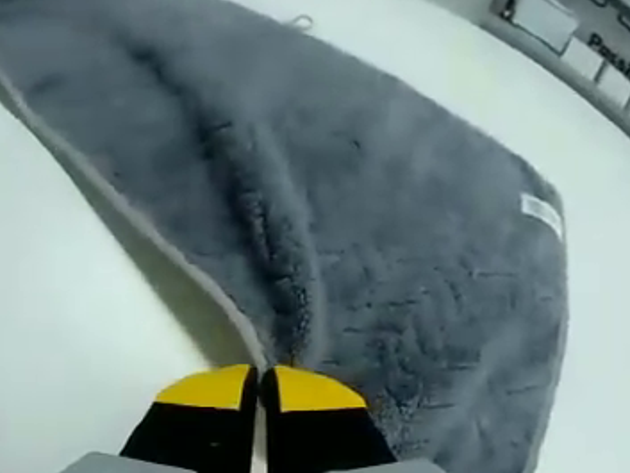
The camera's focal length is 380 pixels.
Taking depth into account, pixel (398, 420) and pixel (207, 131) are 19.0 centimetres apart.
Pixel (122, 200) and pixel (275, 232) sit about 8.2 centimetres from each other.
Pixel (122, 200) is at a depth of 17.6 centimetres.
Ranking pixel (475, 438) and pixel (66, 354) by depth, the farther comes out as pixel (475, 438).
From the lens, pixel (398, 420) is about 15.2 centimetres away.
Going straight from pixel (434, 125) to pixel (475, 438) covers 25.8 centimetres.
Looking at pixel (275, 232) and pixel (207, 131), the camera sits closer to pixel (275, 232).
